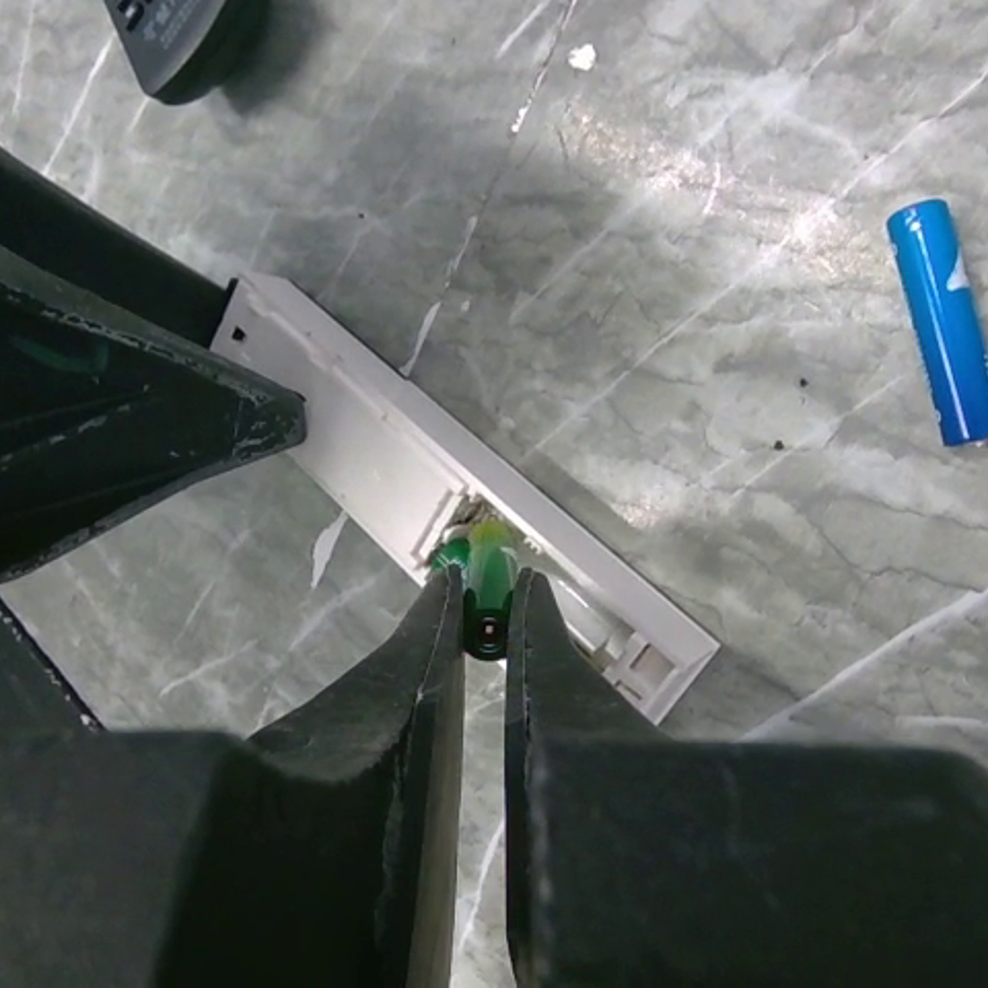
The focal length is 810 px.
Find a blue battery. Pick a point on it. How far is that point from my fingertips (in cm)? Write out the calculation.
Where the fingertips would meet: at (492, 590), depth ≈ 14.9 cm
Blue battery: at (925, 237), depth ≈ 13.9 cm
Forward = object depth − fingertip depth = 13.9 − 14.9 = -1.0 cm
Right of the fingertips ≈ 7.5 cm
Down from the fingertips ≈ -6.2 cm
Total distance = √(forward² + right² + down²) = √((-1.0)² + 7.5² + (-6.2)²) = 9.8 cm
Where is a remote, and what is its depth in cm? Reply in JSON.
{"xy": [184, 46], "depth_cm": 21.1}
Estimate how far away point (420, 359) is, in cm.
20.7
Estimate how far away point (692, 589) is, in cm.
17.3
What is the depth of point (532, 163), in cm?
18.9
